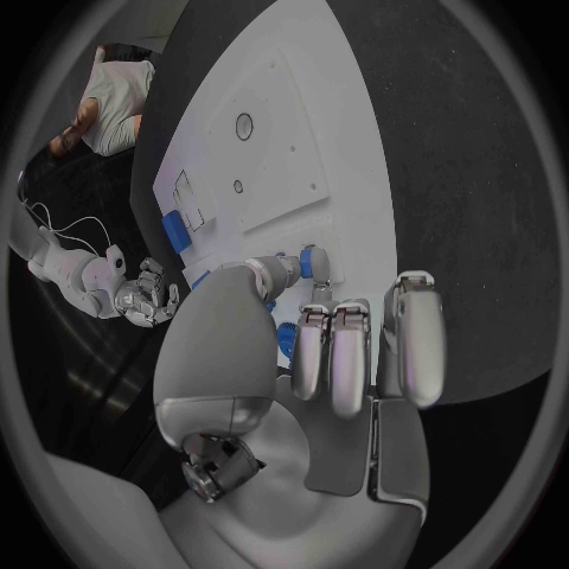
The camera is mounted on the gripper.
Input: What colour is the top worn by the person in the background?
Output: White or pale grey
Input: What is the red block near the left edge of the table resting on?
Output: The block near the left edge of the table is blue rather than red, and it rests on the tabletop.
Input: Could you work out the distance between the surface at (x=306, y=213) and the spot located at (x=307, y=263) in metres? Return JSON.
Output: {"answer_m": 0.039}
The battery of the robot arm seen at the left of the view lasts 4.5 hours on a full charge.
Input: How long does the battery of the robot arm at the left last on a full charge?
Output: 4.5 hours
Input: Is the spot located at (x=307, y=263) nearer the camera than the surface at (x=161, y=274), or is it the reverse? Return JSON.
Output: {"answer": "spot located at (x=307, y=263)"}
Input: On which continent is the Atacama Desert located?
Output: The Atacama Desert is located in South America.
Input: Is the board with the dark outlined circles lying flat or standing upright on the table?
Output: Lying flat
